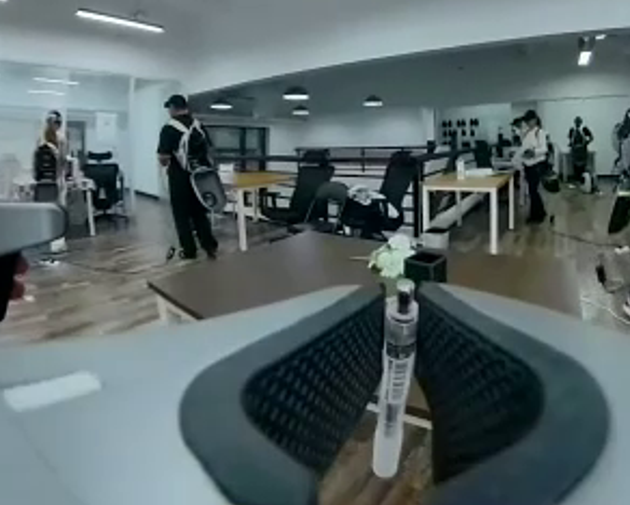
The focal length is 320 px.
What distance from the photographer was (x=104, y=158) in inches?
167.63

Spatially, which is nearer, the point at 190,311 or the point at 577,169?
the point at 190,311

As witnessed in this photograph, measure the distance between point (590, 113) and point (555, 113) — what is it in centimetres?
55.8

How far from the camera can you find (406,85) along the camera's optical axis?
14.454ft

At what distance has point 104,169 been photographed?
14.041ft

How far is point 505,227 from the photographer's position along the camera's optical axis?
3.501 metres

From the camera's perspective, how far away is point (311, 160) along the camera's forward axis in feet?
12.269

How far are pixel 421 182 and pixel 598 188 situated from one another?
12.412 ft

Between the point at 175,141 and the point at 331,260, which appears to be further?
the point at 175,141

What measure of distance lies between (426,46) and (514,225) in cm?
239.4

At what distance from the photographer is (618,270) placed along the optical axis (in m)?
1.977

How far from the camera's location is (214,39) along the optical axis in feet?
15.169

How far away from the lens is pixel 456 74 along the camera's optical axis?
4124 millimetres

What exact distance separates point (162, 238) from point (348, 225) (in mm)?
2513

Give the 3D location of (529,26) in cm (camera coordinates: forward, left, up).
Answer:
(188.2, -178.5, 182.0)

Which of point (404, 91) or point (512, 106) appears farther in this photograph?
point (404, 91)

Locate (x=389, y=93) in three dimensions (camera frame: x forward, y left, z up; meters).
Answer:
(4.587, -1.100, 2.434)

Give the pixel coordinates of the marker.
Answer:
(398,372)
